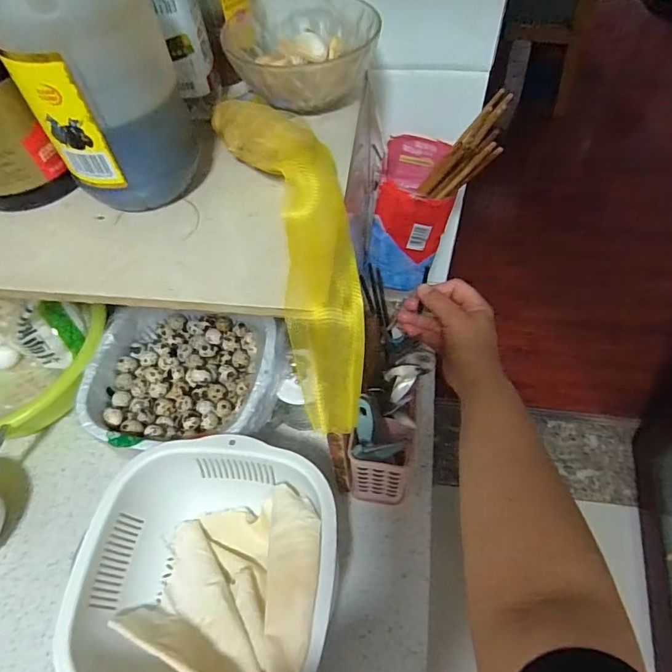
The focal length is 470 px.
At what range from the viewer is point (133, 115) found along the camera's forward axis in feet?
0.871

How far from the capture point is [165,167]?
11.98 inches

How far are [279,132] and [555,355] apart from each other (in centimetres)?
149.0

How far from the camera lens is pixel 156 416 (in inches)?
25.22

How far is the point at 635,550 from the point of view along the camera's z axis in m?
1.277

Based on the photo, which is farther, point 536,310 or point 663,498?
point 536,310

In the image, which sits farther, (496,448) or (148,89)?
(496,448)

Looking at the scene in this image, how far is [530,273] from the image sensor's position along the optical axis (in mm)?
1847

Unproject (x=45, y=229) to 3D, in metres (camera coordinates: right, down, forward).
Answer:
(-0.200, -0.073, 0.323)

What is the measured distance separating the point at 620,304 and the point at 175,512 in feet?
5.059

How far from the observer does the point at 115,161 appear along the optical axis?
0.912 ft

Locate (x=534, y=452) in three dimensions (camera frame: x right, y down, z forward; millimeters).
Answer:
(166, 98, 393)

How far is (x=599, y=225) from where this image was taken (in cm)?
224.5

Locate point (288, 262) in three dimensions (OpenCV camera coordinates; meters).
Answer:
(-0.029, -0.045, 0.288)

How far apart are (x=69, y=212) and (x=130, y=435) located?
0.332m

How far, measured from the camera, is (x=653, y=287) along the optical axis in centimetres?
155.6

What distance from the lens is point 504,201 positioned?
2231 millimetres

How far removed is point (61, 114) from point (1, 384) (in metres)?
0.656

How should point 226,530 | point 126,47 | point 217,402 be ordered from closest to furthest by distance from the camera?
point 126,47, point 226,530, point 217,402

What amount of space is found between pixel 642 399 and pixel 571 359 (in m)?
0.228

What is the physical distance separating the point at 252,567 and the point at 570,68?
8.049 ft

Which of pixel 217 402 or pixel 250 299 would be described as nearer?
pixel 250 299

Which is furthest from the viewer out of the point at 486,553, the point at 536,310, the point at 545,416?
the point at 536,310
